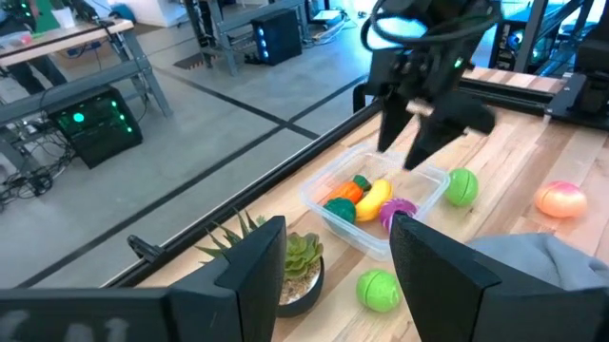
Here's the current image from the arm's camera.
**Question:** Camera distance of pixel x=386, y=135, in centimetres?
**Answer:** 43.4 cm

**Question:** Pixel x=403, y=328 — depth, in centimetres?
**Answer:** 35.4 cm

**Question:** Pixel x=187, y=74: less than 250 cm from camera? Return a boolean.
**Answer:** false

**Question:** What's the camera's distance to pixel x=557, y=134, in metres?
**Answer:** 0.573 m

